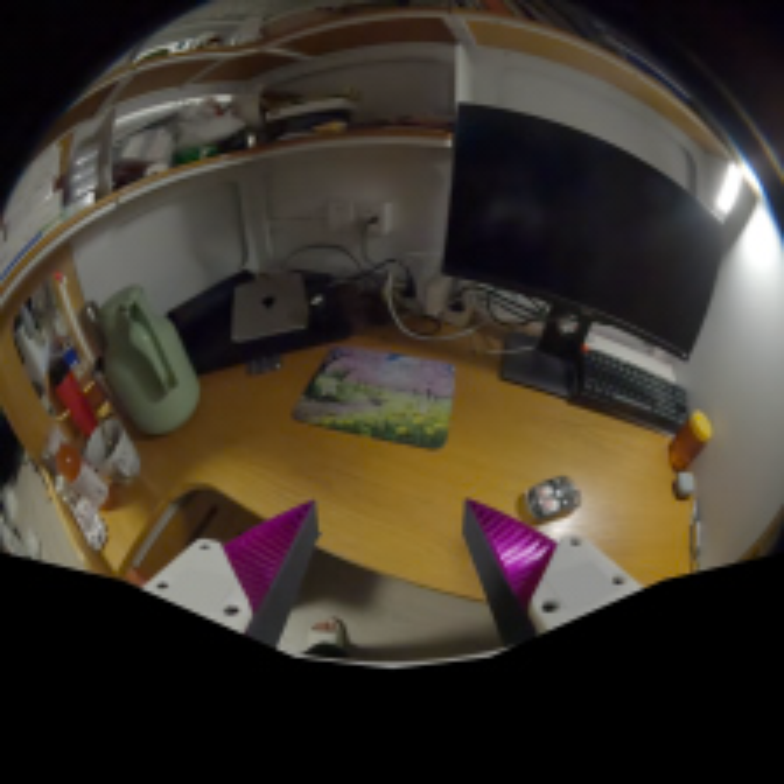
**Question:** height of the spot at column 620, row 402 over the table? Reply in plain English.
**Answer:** Its height is 4.3 centimeters.

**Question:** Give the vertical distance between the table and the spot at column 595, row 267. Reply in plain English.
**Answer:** It's 27.4 centimeters up.

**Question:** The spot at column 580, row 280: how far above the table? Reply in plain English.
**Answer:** It's 24.2 centimeters up.

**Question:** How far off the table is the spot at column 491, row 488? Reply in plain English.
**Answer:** It's 0.0 centimeters up.

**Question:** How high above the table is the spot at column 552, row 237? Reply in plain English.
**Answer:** It's 30.0 centimeters up.

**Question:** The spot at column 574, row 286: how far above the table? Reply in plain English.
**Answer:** It's 22.7 centimeters up.

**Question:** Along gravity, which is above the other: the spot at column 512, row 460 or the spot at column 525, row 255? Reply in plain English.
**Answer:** The spot at column 525, row 255 is higher.

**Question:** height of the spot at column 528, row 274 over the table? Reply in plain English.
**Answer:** It's 22.2 centimeters up.

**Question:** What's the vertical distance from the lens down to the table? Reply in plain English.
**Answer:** It's 39.9 centimeters up.

